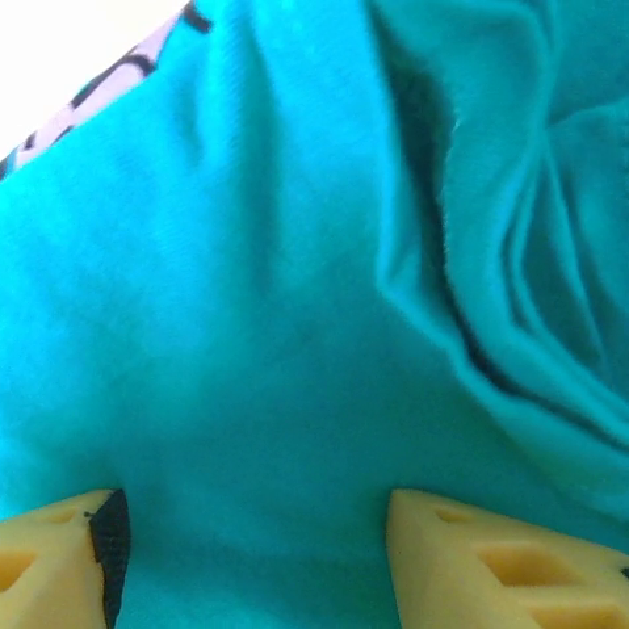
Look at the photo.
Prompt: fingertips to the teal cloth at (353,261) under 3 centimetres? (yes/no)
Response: No.

